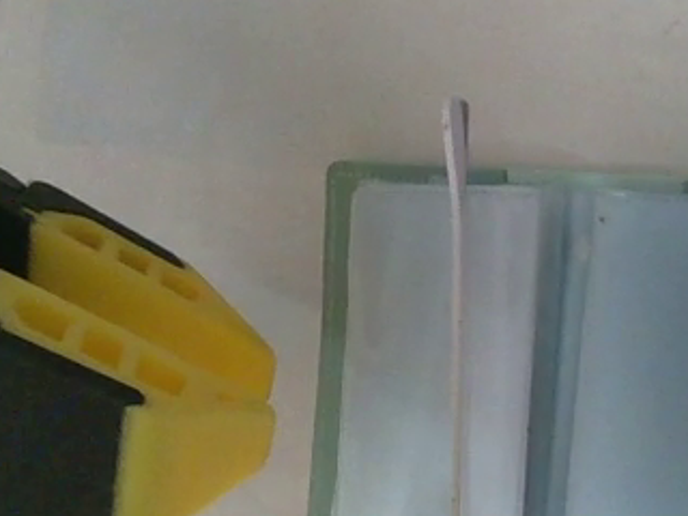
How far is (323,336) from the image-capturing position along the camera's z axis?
0.242 meters

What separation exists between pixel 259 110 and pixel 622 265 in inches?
5.58

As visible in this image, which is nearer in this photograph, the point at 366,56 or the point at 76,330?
the point at 76,330

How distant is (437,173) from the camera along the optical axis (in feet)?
0.680

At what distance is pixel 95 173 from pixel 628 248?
0.833ft

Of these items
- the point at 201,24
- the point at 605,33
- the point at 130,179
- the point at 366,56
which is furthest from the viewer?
the point at 130,179

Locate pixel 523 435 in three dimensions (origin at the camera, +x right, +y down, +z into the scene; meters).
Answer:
(0.038, 0.038, 0.175)

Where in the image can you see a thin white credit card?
(456, 347)

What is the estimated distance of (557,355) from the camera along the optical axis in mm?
169

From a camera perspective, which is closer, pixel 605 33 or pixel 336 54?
pixel 605 33

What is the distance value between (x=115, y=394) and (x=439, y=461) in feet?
0.287

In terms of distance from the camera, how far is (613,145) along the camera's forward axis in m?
0.169

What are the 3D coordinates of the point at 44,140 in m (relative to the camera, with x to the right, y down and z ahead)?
(-0.132, -0.051, 0.398)

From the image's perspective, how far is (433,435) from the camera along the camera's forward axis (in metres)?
0.207

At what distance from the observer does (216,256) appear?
0.287 meters

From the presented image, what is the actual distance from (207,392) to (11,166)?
0.986 ft

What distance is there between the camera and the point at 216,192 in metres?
0.286

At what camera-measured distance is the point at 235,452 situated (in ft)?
0.566
